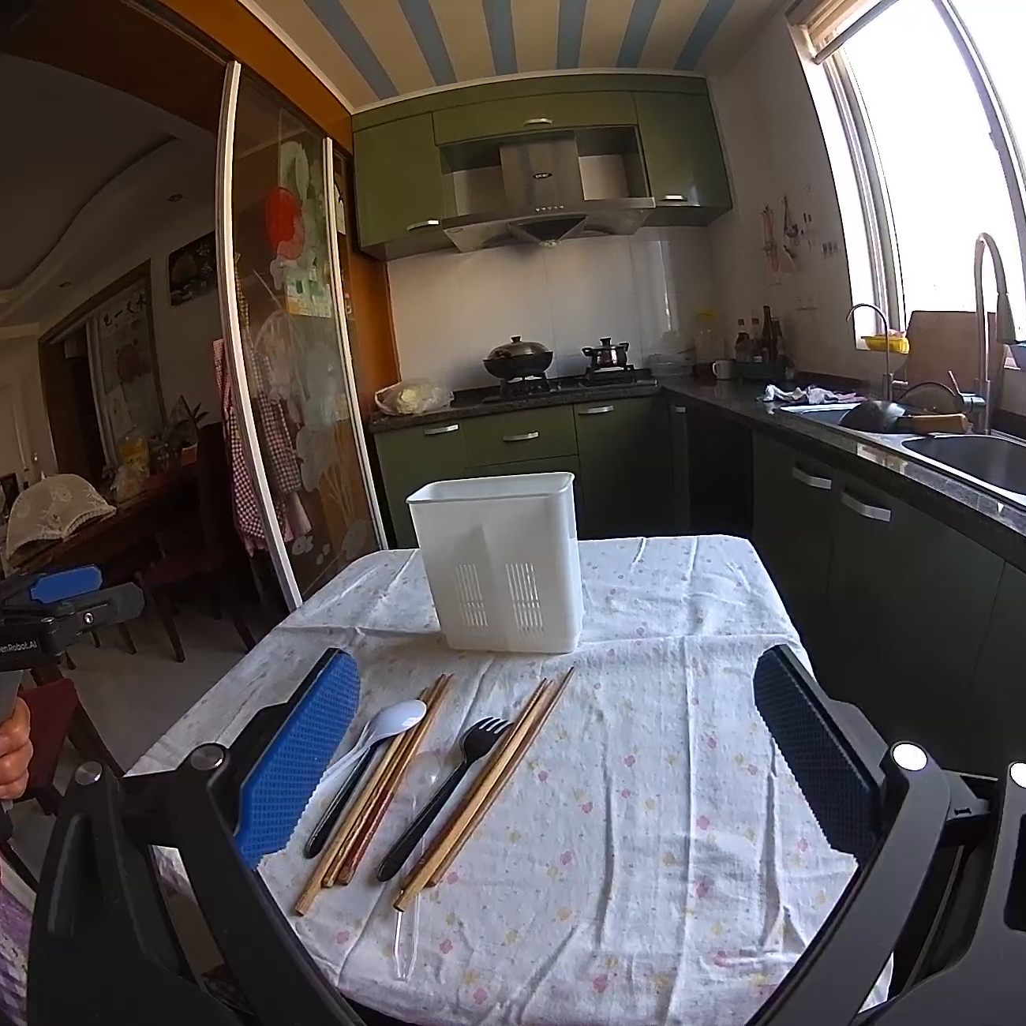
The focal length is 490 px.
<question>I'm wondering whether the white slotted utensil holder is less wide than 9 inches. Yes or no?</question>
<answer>yes</answer>
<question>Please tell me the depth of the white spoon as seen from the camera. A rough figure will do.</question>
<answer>13 inches</answer>
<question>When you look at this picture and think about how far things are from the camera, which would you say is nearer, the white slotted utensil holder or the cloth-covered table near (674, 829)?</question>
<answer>the cloth-covered table</answer>
